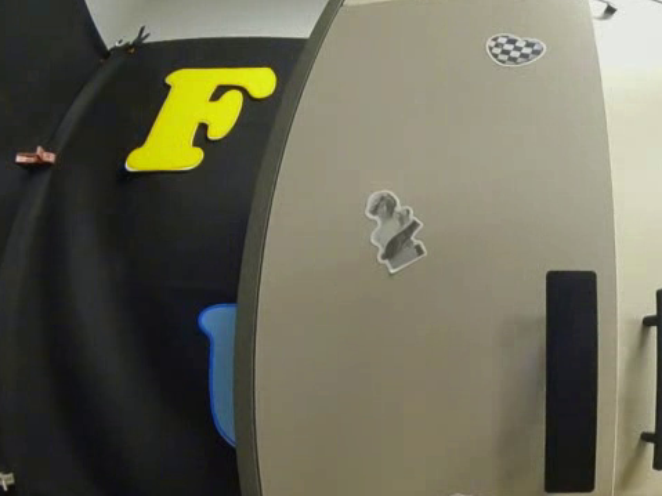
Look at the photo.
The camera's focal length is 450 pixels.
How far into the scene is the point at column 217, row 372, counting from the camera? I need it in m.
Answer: 0.839 m
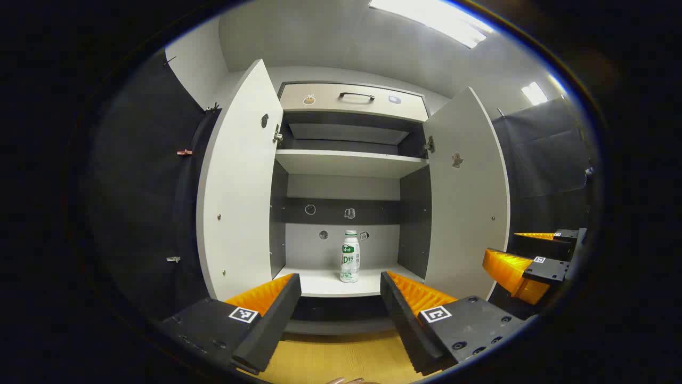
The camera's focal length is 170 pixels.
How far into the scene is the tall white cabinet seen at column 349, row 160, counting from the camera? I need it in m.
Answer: 0.534 m
